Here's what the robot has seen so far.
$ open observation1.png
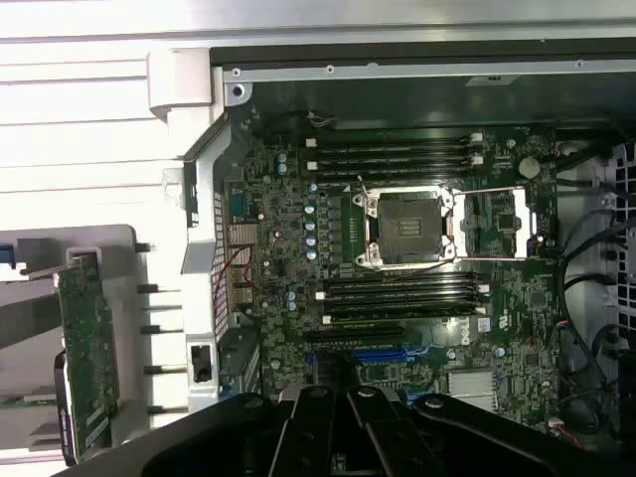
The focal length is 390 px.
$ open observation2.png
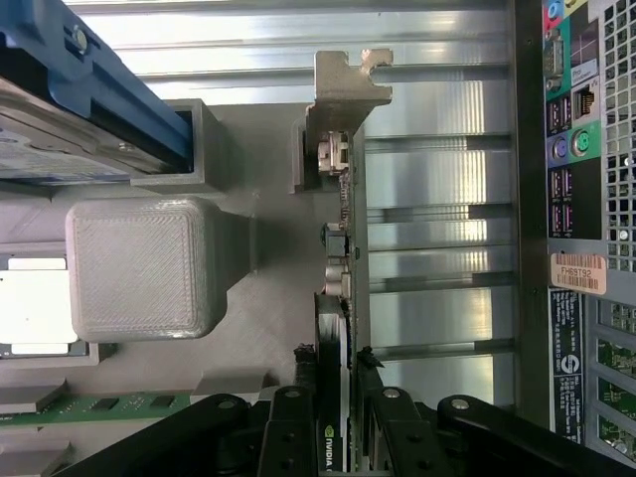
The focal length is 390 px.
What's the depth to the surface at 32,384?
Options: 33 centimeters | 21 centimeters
21 centimeters
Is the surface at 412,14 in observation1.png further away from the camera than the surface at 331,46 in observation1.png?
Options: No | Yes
Yes
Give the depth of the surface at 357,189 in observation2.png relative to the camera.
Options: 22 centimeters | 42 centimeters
22 centimeters
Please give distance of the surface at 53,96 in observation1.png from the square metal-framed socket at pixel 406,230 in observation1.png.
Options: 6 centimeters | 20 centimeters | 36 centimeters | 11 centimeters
36 centimeters
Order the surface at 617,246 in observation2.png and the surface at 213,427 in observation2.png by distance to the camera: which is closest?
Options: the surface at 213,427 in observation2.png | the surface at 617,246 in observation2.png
the surface at 213,427 in observation2.png
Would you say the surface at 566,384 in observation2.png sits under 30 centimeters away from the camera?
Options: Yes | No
Yes
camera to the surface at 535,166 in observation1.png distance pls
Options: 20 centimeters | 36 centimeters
36 centimeters
